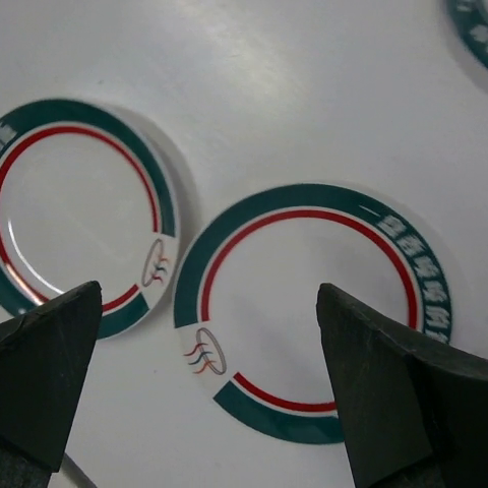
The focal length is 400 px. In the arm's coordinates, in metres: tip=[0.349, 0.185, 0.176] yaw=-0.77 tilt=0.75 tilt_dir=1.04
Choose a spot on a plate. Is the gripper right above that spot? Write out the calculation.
Plate: at (67, 195)
Where the gripper would land: (261, 236)
Gap right in the picture ~ -0.166 m
Gap up in the picture ~ 0.029 m
Picture right, in the arm's axes = (cos(yaw), sin(yaw)) = (cos(-0.77), sin(-0.77)) = (0.718, -0.696)
Picture up, in the arm's axes = (-sin(yaw), cos(yaw)) = (0.696, 0.718)
Move = gap right * picture right + gap up * picture up = -0.166 * (0.718, -0.696) + 0.029 * (0.696, 0.718) = (-0.099, 0.136) m
Goal = tip + move = (0.349, 0.185) + (-0.099, 0.136) = (0.250, 0.321) m
Length of the move = sqrt((-0.099)**2 + 0.136**2) = 0.168 m
Lined up (within 0.02 m)? 0.168 >= 0.02, so no
